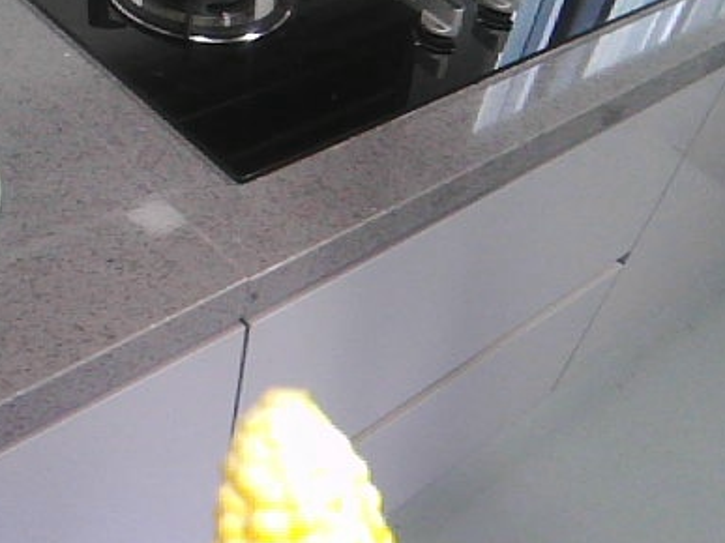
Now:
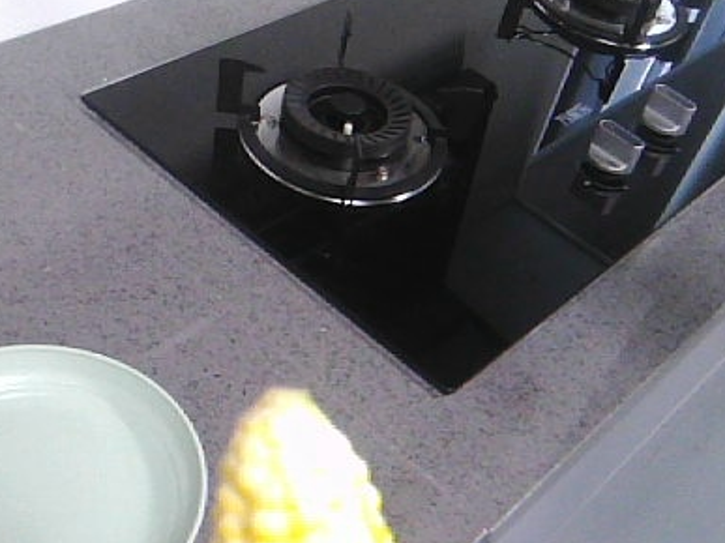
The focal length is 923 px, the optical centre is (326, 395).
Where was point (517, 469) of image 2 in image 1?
[287, 240]
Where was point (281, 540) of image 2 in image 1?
moved
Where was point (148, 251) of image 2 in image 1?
[3, 61]
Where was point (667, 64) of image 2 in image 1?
out of view
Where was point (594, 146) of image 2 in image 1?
[426, 12]
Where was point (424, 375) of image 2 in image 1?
[223, 168]
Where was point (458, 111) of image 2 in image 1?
out of view
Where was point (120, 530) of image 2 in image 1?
out of view
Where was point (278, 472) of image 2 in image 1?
moved
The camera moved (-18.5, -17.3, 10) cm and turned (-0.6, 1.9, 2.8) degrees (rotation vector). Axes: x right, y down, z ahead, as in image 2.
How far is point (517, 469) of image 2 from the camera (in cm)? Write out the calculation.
In image 1: (287, 240)
Lens distortion: small
With the camera's turn undone = (287, 240) rotated by (0.6, -1.9, -2.8) degrees = (248, 233)
Parallax in x = 248 - 517 = -269 px
Pixels from centre = 248 - 326 = -78 px
Depth = (focal length * move right - pixels from centre * move ahead) / parallax = (923 * (-18.5) - (-78) * 10) / (-269) = (-17075.5 - (-780)) / (-269) = -16295.5 / (-269) = 60.6 cm
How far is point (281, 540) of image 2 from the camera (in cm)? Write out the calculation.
In image 1: it moved, so can't triangulate
Depth ~ 9.9 cm
